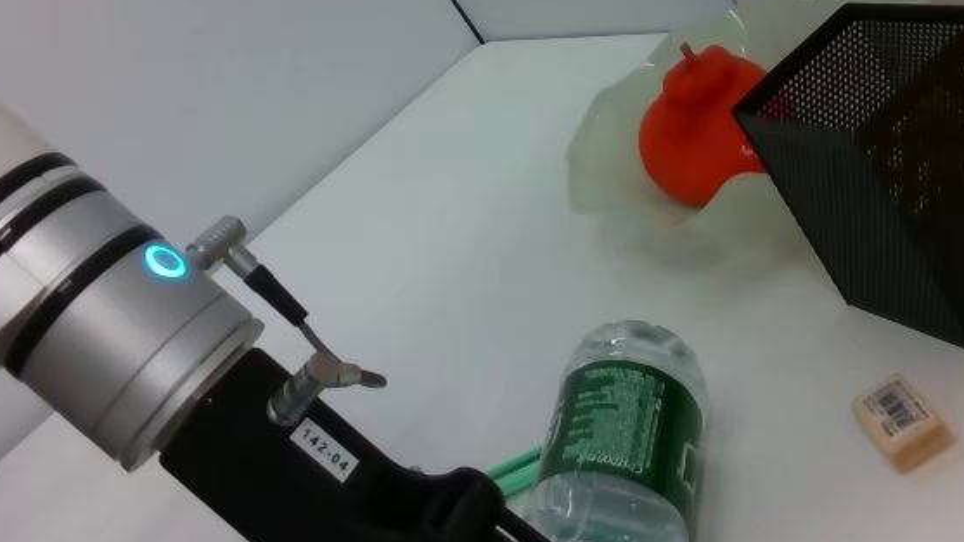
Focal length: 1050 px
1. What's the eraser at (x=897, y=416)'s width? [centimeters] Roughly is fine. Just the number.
2
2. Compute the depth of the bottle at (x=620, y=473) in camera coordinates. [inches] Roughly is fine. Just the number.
15
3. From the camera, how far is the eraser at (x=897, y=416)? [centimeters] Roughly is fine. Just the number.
38
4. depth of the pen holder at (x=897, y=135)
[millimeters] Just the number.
364
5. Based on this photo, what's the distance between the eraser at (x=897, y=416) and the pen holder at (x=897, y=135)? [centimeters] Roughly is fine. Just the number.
10
